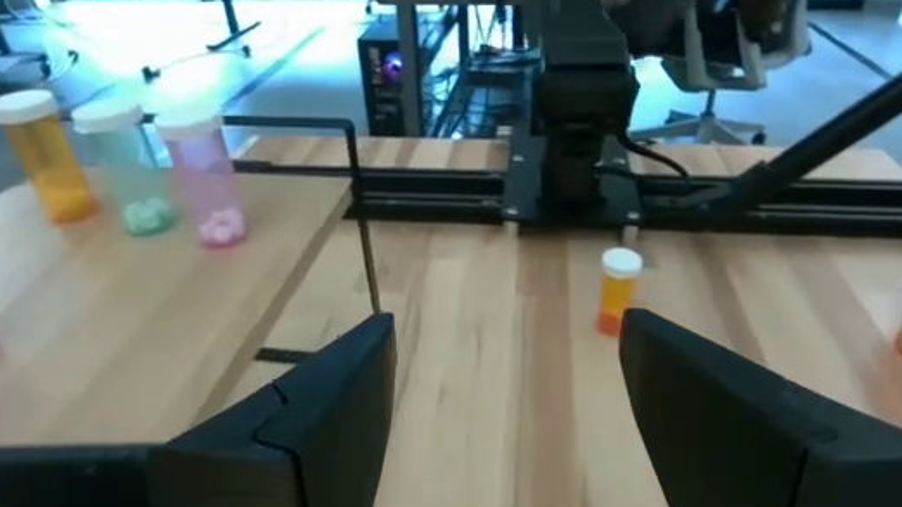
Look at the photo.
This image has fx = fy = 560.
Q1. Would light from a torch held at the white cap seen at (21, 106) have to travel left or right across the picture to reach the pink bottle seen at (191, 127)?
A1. right

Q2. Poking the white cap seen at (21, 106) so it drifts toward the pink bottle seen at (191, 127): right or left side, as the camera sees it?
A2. left

